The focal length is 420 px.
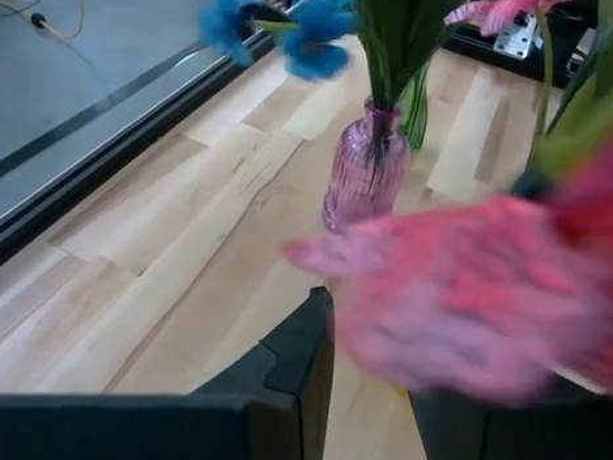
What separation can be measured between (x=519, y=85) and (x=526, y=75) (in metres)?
0.037

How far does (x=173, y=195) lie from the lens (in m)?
0.405

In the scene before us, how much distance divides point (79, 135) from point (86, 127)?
0.053 metres

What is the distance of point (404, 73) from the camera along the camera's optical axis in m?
0.274

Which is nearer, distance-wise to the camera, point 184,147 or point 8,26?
point 184,147

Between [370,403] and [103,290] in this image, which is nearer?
[370,403]

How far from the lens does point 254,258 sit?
0.368m

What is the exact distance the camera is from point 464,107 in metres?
0.546

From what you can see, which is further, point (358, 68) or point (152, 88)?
point (152, 88)

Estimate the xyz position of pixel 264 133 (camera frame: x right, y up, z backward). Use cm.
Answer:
(-4.6, 10.7, -47.6)

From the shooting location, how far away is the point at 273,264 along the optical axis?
0.366m

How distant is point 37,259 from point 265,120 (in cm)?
26.6

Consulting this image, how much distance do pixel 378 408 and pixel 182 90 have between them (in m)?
0.385

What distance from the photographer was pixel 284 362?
0.067 m

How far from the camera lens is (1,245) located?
1.112 feet

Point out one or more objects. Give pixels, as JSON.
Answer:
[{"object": "blurred pink blossom", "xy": [496, 307]}]

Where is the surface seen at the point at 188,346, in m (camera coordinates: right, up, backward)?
(-0.085, -0.085, -0.313)

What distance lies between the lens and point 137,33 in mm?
2245
